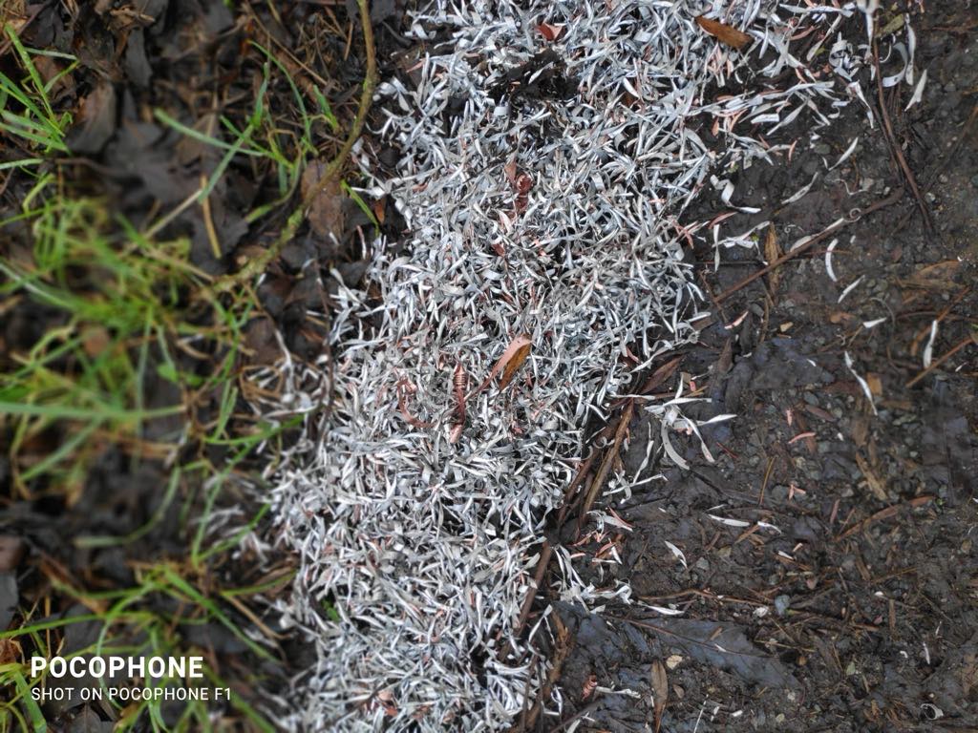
**Okay, and how long is the thin stick at column 894, row 143, in cm? Tell me briefly.**
8.3 cm end to end.

**How much distance lies between the small branch at column 809, row 245 and the thin stick at column 894, row 143, point to point, in cm? Tell me briefly.**
5.4 cm

**The brown dry leaf at column 323, row 202 — how wide is it in reality, in cm? Tell me briefly.**
About 1.5 cm, judging by the image.

**Find the true width of the small branch at column 809, row 245. Answer in cm. Tell me briefly.**
0.3 cm, roughly.

